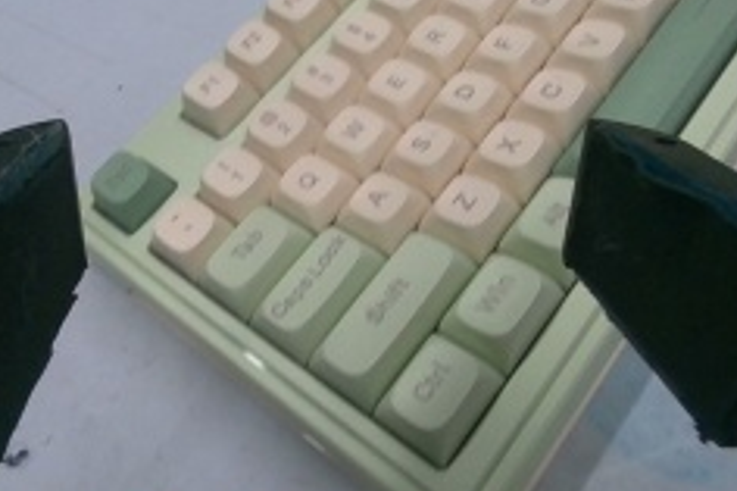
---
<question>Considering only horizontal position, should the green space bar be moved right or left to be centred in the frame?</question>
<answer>left</answer>
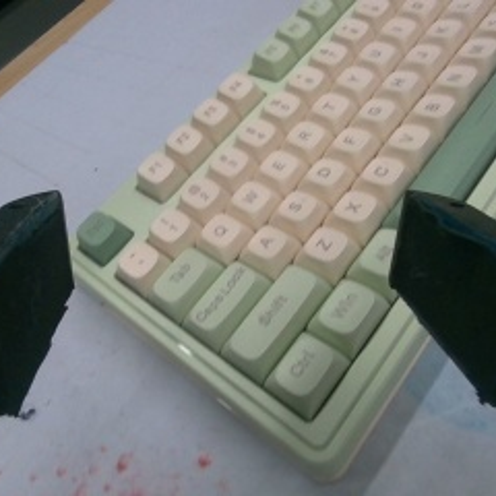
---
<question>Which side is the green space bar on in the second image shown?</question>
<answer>right</answer>
